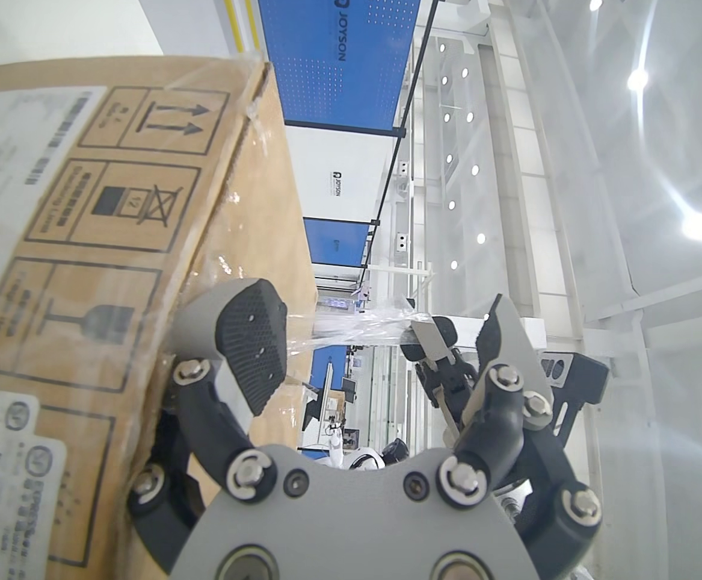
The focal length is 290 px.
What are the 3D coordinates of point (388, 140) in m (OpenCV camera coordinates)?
(0.316, -1.272, 2.387)

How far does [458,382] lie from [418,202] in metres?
6.82

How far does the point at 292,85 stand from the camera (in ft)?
6.59

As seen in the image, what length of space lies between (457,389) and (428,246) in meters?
6.57

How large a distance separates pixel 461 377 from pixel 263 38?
2352mm

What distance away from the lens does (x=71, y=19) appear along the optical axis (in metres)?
0.16

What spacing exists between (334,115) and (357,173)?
0.66m

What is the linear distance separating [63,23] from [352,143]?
2.57 meters

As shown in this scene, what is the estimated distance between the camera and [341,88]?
6.570ft

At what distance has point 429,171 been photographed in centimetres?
661.6

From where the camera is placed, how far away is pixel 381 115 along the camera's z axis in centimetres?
218.4

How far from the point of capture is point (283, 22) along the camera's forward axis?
5.343 ft

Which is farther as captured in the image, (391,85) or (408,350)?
(391,85)

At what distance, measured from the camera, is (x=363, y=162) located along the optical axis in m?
2.66

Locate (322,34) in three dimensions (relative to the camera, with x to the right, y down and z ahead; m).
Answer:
(-0.179, -1.578, 1.669)

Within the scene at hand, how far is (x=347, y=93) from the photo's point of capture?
6.664 ft

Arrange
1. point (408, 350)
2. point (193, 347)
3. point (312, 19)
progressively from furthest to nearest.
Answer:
point (312, 19)
point (408, 350)
point (193, 347)

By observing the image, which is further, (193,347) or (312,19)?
(312,19)

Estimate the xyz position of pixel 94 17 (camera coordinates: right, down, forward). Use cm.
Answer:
(-18.1, -19.1, 17.6)

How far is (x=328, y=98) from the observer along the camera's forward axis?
6.831 ft

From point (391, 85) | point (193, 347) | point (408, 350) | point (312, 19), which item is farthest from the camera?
point (391, 85)

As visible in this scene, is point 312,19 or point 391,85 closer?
point 312,19

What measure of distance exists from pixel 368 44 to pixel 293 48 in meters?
0.49
